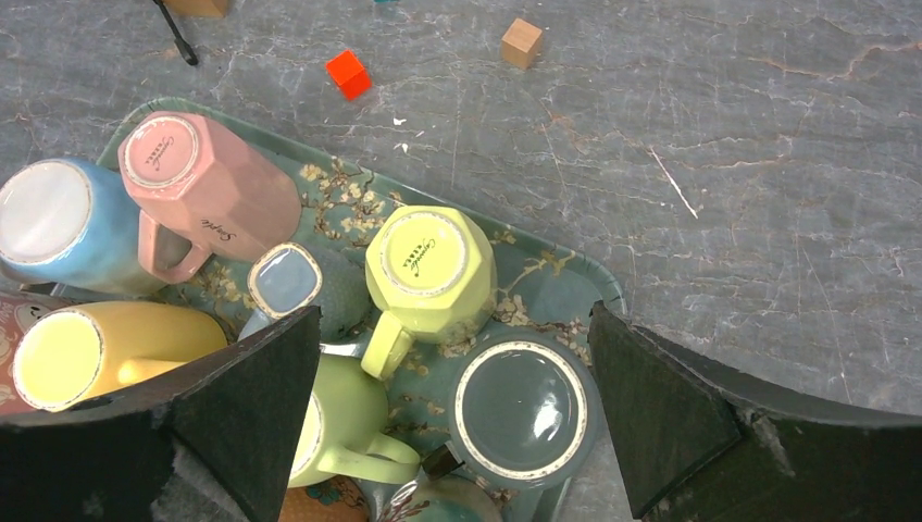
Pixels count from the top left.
Question: How far is the green mug seen at column 344, row 445 from where the picture was taken? (Unit: meters) Digits only.
Answer: 0.259

Question: How wide does the hand have to open to take the pink mug seen at column 209, row 190? (Unit: meters) Digits only.
Answer: 0.099

Question: How far do you reckon the blue mug seen at column 69, row 209 is from the teal flowered tray seen at column 555, row 282? (Unit: meters) Digits only.
Answer: 0.333

